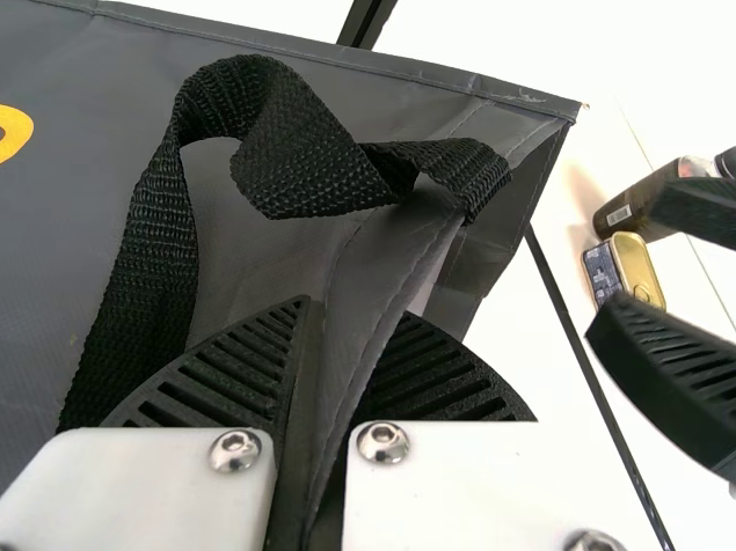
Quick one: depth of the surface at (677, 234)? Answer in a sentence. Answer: It's roughly 634 millimeters from the lens.
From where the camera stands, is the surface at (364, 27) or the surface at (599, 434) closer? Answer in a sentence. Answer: The nearer one is the surface at (364, 27).
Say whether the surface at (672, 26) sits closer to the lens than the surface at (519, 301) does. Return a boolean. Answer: False
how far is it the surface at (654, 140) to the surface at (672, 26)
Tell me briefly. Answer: Estimated: 157 millimeters.
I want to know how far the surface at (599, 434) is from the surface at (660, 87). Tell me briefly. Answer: Roughly 501 millimeters in a straight line.
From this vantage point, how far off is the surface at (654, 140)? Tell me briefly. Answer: 660 millimeters or so.
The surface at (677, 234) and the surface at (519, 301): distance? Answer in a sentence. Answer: The distance is about 330 millimeters.
